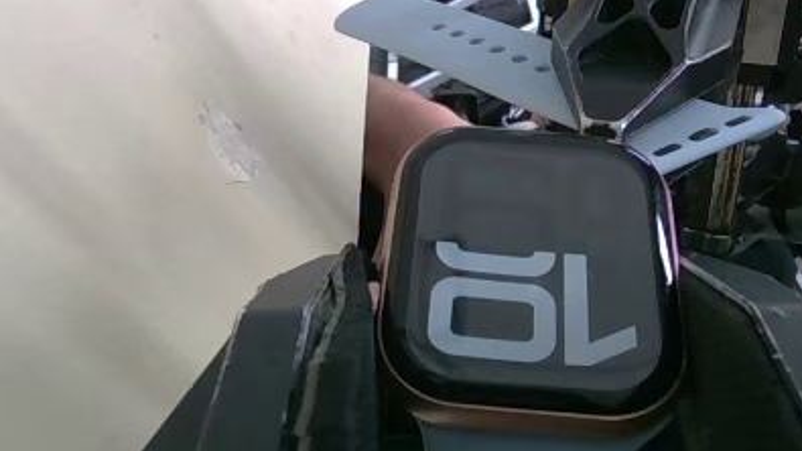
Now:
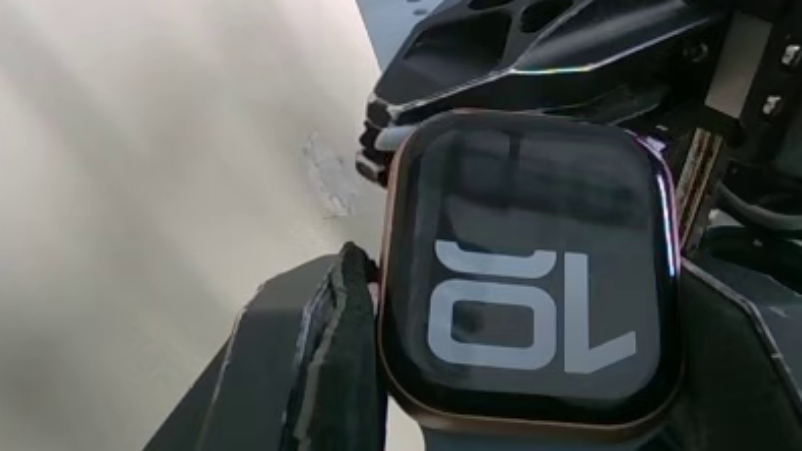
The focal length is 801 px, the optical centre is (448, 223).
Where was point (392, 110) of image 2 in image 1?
moved
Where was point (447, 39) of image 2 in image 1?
moved
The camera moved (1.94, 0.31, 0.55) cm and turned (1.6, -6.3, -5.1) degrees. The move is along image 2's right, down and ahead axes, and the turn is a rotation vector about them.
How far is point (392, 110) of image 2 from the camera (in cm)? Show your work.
Match in image 1: it moved, so can't triangulate
Depth by eye ~ 10.5 cm
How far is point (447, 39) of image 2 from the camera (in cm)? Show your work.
Match in image 1: it moved, so can't triangulate
Depth by eye ~ 11.7 cm
